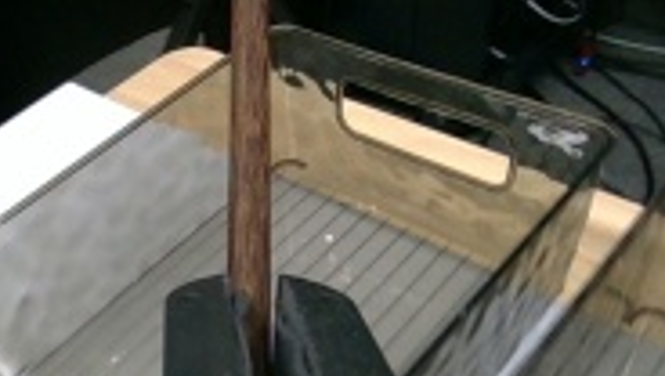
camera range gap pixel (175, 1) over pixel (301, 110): 1010 mm
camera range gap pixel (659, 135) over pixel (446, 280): 1158 mm
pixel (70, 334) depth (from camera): 320 mm
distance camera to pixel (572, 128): 302 mm
